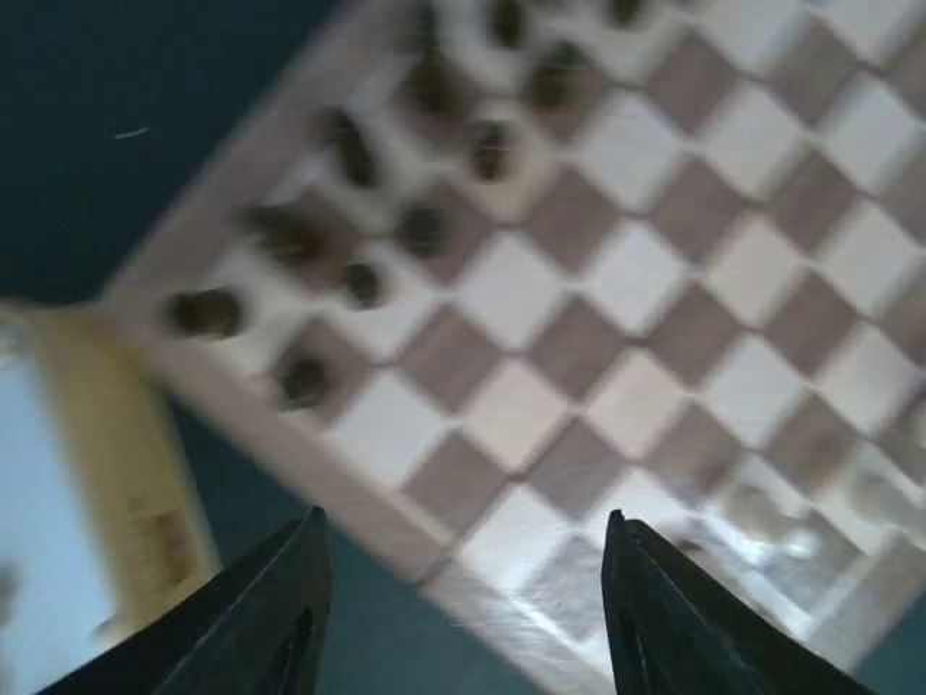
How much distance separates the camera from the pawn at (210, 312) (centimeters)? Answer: about 16.1 centimetres
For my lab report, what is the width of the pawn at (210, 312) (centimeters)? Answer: about 1.3 centimetres
